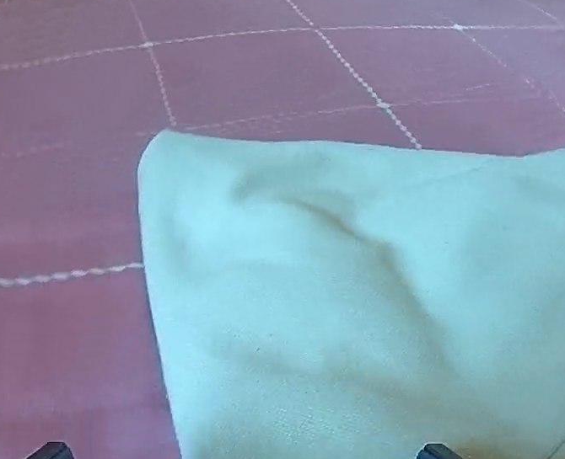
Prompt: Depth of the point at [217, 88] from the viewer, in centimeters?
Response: 45.4

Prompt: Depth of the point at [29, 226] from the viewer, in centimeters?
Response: 30.9

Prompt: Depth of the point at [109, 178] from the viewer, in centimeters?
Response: 34.9

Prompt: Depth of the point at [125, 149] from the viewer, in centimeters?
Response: 37.7

